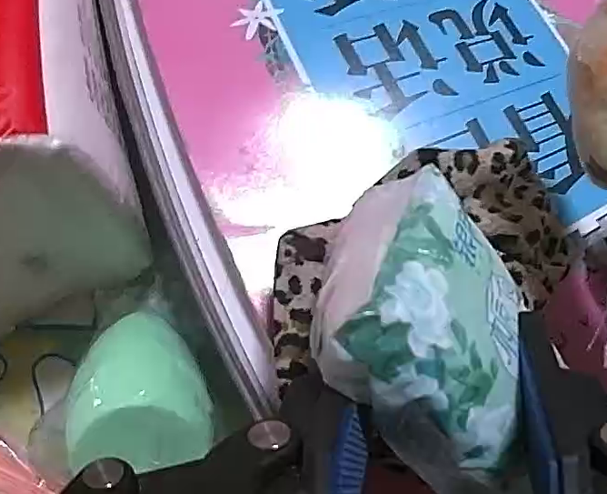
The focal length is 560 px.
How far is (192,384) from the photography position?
0.142 m

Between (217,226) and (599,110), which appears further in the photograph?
(217,226)

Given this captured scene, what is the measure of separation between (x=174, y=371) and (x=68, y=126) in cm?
6.6

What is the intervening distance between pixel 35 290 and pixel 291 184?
88mm

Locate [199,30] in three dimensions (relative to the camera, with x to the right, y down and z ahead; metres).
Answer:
(-0.042, -0.078, 0.196)

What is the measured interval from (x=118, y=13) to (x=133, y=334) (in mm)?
116

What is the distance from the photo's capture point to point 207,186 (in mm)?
179

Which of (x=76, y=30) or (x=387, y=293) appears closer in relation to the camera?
(x=387, y=293)

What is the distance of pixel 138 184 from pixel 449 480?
12.2 centimetres

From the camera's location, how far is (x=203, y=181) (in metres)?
0.179

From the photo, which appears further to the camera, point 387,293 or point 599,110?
point 599,110

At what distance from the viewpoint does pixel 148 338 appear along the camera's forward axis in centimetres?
14.6

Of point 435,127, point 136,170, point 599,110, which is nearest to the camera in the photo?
point 599,110

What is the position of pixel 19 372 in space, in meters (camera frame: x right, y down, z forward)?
(-0.098, 0.043, 0.168)

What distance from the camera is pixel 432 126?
19.2 cm

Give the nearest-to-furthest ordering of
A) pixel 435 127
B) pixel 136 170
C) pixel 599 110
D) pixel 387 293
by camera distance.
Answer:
pixel 387 293, pixel 599 110, pixel 136 170, pixel 435 127

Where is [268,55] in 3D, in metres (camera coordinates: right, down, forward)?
(-0.015, -0.068, 0.195)

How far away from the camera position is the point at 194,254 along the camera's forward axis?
149 millimetres

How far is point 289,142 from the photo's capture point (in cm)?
18.5

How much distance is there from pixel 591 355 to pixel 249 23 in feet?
0.563

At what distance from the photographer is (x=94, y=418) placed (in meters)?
0.127

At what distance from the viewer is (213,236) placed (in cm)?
17.6

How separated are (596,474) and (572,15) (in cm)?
22.0
